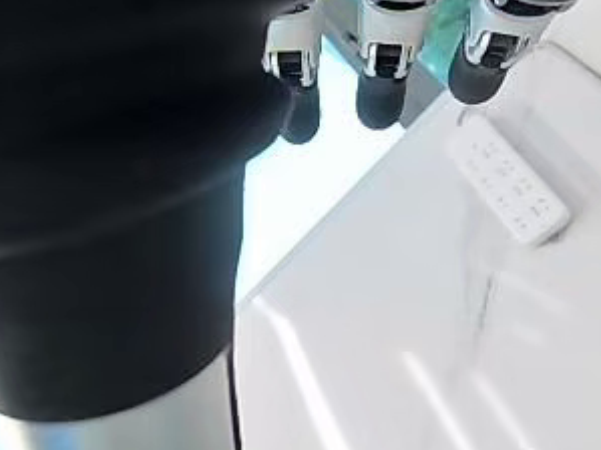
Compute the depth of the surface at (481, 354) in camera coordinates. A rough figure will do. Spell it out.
seventy-nine centimetres
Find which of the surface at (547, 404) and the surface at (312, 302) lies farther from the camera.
the surface at (312, 302)
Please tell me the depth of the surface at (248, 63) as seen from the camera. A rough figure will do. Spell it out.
six centimetres
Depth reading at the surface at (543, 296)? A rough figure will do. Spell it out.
seventy-six centimetres
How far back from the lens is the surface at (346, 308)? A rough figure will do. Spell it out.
eighty-seven centimetres
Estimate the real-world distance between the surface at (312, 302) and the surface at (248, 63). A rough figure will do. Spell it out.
eighty-six centimetres
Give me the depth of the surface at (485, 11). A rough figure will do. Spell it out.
fifteen centimetres
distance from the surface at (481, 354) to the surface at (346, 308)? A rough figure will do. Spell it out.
nineteen centimetres
